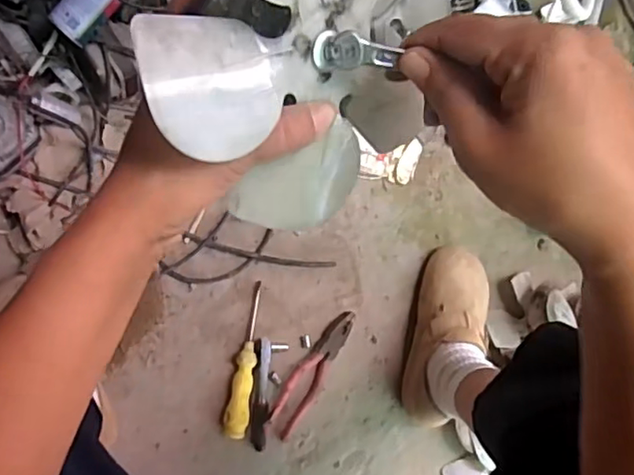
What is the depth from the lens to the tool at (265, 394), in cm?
76.8
